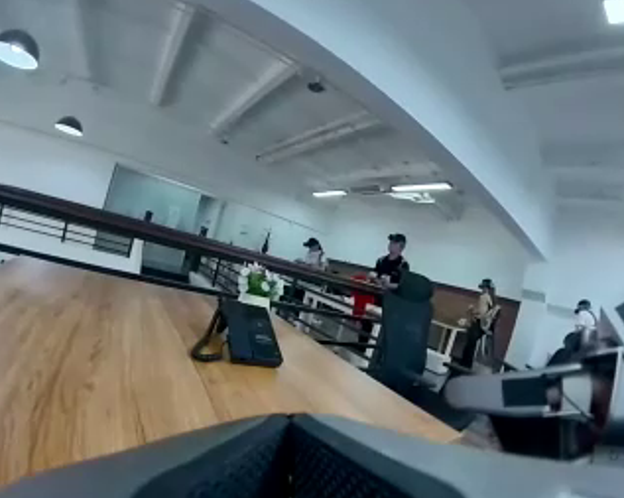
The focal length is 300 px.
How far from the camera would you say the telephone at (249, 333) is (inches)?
27.5 inches.
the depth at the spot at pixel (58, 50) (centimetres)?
369.0 centimetres.
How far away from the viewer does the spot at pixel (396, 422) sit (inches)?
22.3 inches.
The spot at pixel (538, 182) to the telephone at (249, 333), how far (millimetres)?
5123 millimetres.
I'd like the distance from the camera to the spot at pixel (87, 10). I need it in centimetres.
289.1 centimetres.
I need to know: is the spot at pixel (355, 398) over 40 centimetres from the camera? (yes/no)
Yes.
